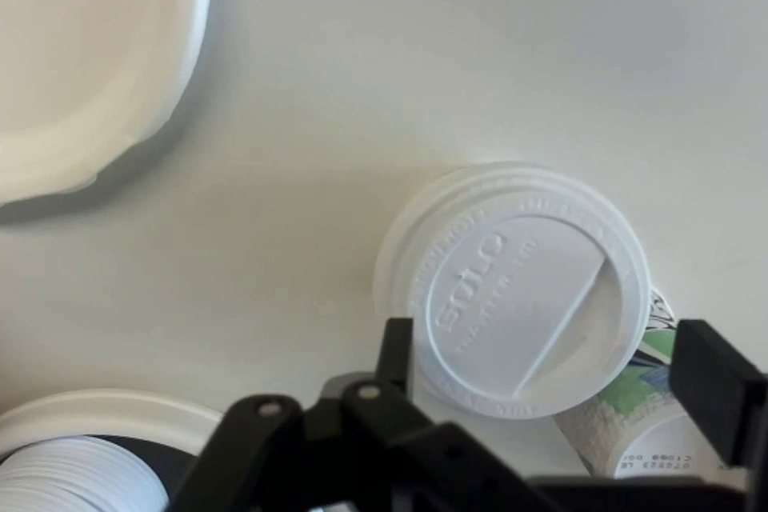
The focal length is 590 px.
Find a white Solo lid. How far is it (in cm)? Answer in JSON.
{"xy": [512, 268], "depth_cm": 18.2}
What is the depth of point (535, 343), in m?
0.190
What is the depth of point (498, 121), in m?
0.291
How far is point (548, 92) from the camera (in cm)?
28.7
